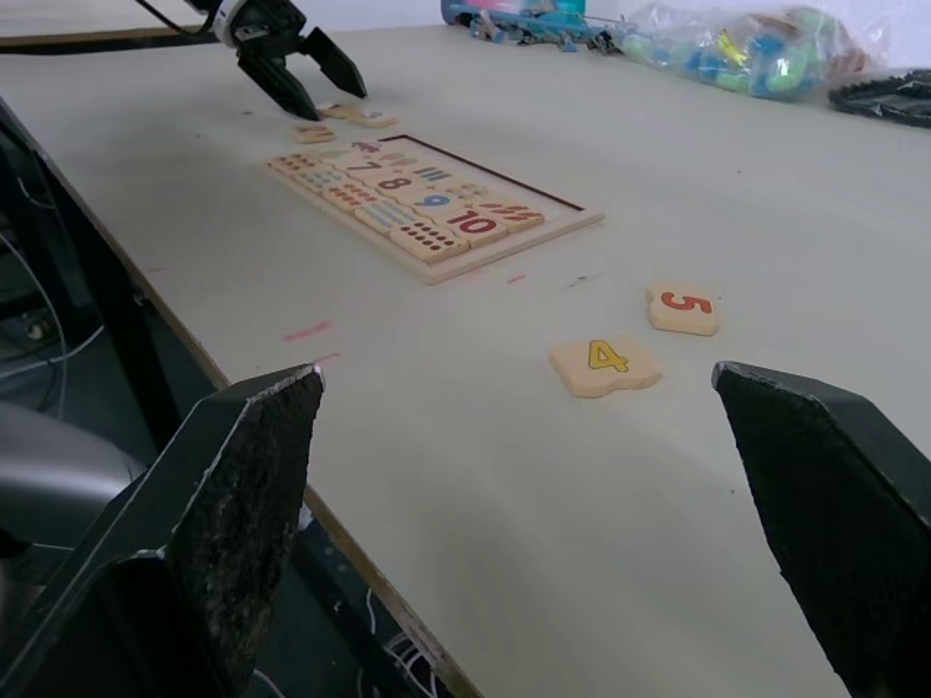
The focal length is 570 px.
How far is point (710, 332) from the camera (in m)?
0.23
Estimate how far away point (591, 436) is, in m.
0.19
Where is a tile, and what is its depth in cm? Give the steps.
Pixel: (592, 367)
Edge pixels: (559, 373), (653, 357)
Size in pixels = √((653 − 559)² + (373 − 357)²) = 95 px
Actual size ≈ 3.8 cm
Distance = focal length × actual size / size in pixels = 570 × 3.8 / 95 = 22.8 cm
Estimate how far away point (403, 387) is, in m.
0.20
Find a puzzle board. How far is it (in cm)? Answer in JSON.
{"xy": [444, 214], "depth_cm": 31.9}
